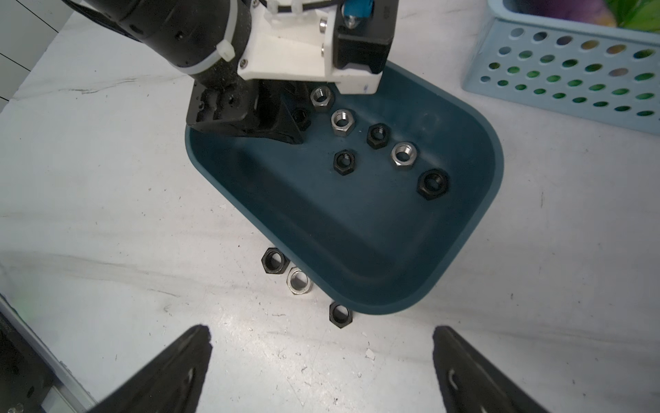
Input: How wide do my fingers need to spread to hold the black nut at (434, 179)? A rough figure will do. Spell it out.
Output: Three centimetres.
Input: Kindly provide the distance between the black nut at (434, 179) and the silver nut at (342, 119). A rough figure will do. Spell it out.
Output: Eleven centimetres.
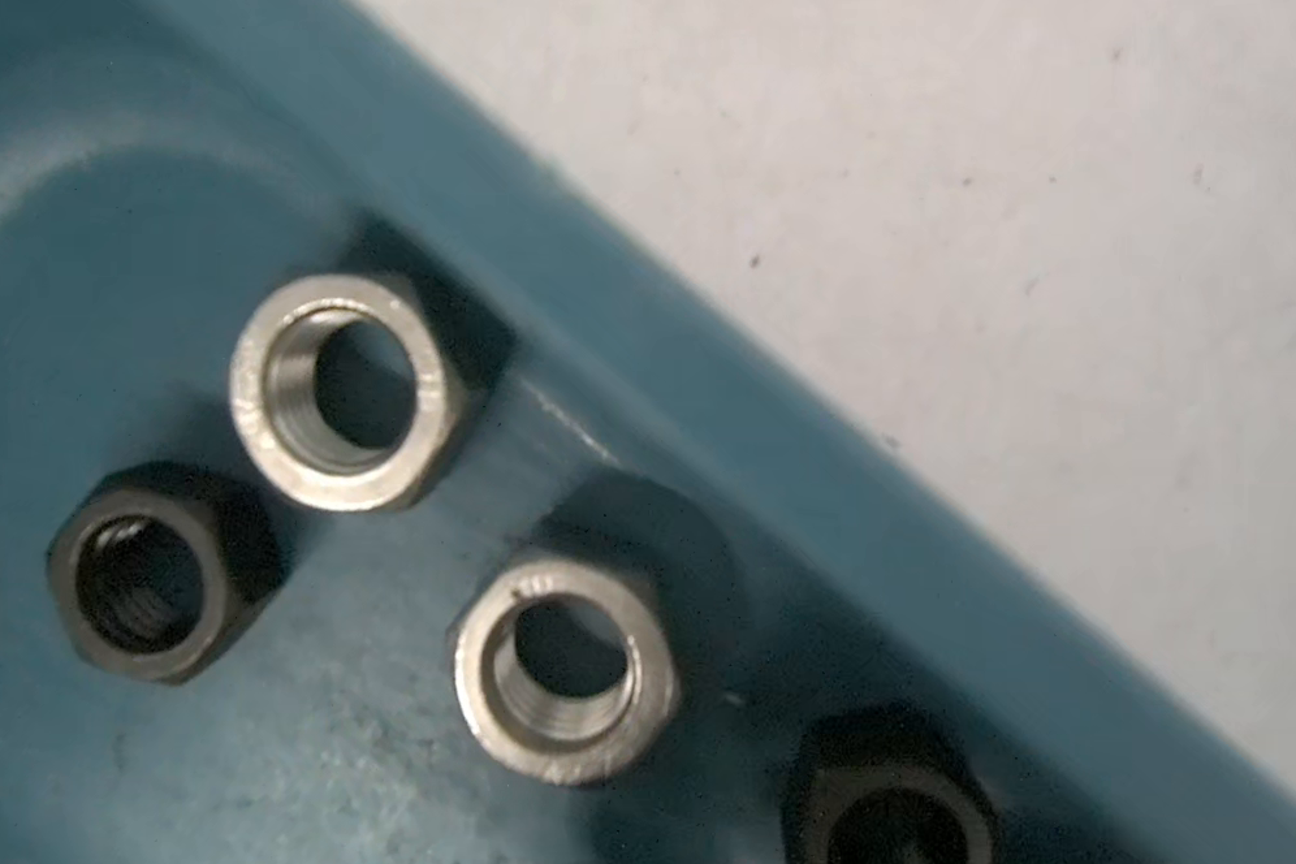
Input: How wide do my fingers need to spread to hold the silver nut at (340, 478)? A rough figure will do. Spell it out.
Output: Two centimetres.
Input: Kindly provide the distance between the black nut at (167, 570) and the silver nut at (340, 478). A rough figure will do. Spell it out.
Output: Three centimetres.
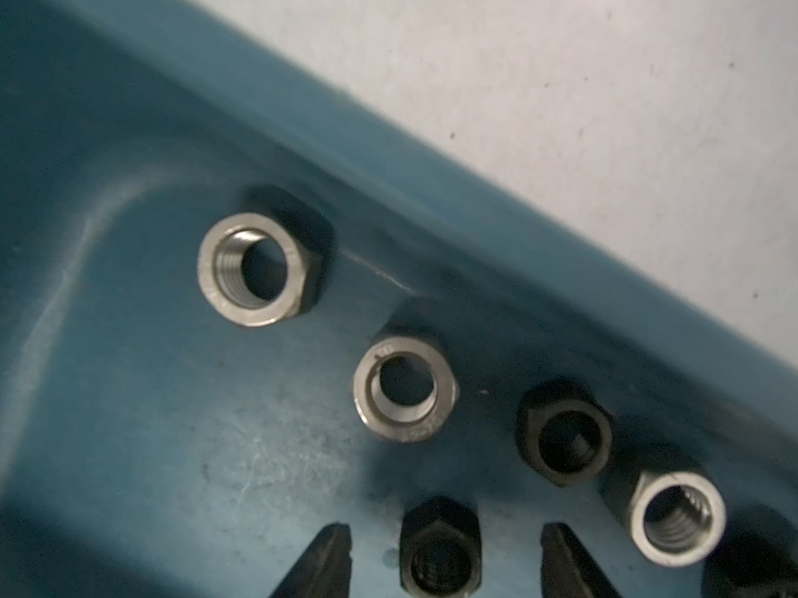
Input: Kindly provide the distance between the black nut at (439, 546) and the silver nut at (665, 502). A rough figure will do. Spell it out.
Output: Six centimetres.
